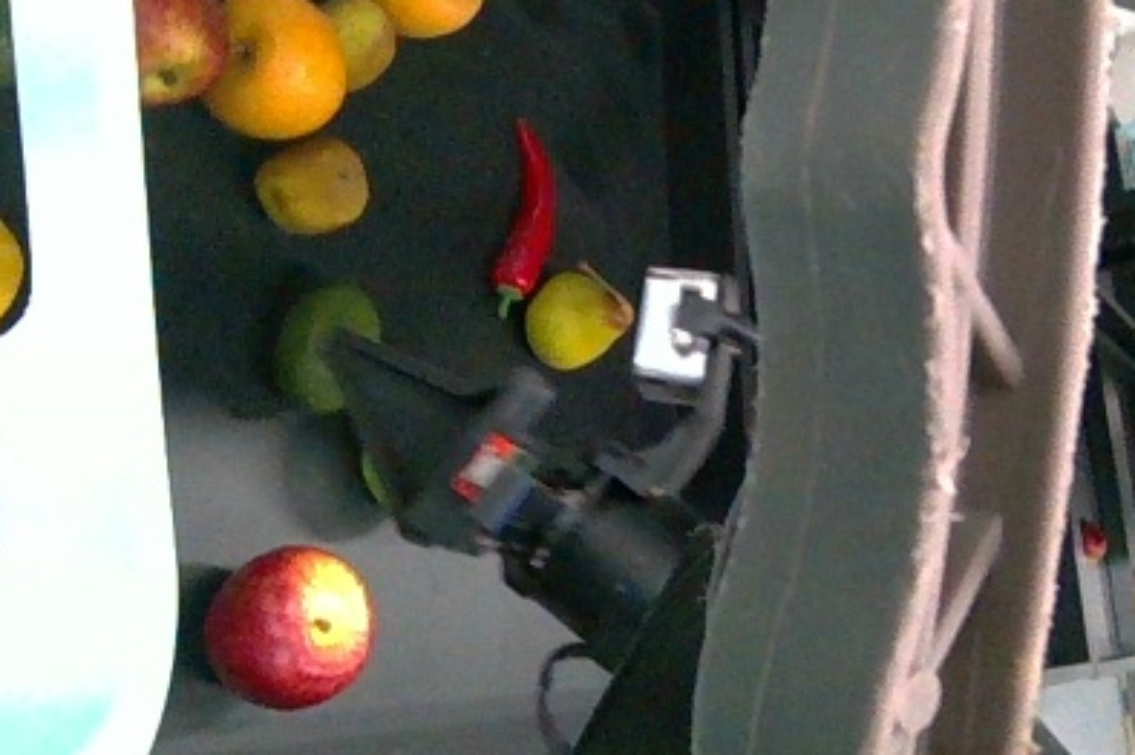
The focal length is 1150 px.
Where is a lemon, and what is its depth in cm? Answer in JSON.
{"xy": [312, 185], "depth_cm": 63.8}
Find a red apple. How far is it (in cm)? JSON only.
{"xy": [292, 623], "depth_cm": 55.0}
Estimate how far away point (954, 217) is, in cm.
6.3
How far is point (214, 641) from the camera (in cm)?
55.8
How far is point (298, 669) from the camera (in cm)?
55.1
